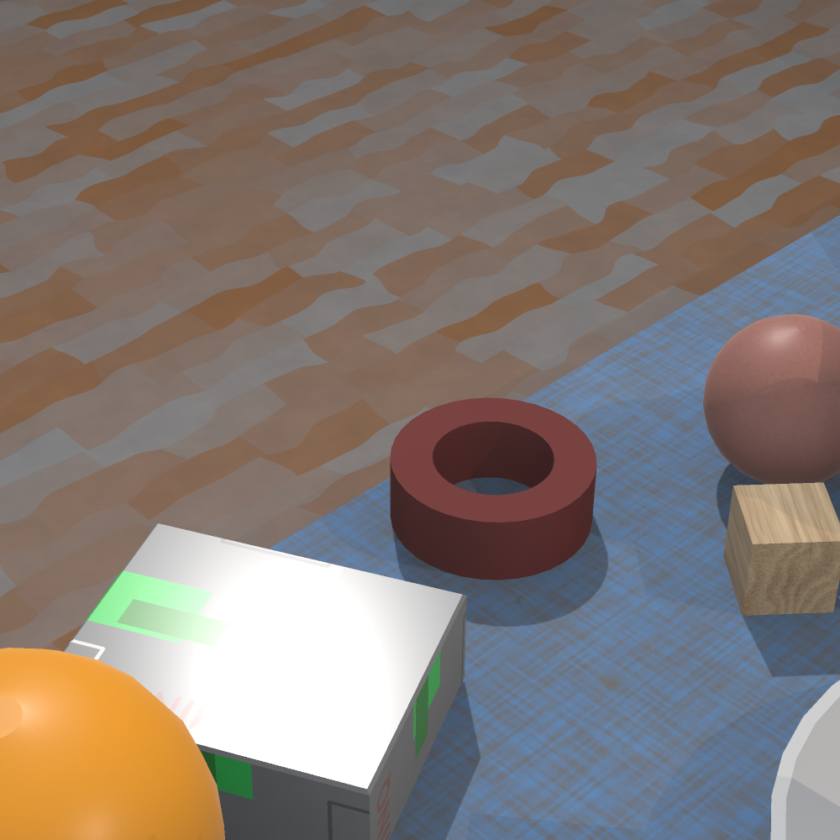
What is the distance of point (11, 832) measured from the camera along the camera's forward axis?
1.016ft

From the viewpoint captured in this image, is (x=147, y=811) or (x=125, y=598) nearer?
(x=147, y=811)

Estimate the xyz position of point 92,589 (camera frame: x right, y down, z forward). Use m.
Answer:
(-0.303, 0.157, 1.688)

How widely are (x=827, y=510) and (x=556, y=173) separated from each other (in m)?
1.93

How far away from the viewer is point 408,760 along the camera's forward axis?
1.308ft

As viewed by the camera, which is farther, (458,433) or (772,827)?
(458,433)

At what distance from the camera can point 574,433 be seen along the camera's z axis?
48.7cm

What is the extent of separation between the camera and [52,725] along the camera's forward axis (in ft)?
1.06

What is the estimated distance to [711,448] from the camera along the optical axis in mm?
514

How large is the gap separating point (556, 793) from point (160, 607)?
99mm

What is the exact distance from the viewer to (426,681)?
0.40m

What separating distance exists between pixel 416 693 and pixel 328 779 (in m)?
0.03

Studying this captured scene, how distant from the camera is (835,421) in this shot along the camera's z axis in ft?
1.54

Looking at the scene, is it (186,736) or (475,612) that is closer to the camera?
(186,736)

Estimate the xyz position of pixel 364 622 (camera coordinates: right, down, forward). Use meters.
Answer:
(-0.013, 0.046, 0.413)

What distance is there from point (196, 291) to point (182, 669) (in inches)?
68.33

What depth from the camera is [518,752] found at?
41.8 cm
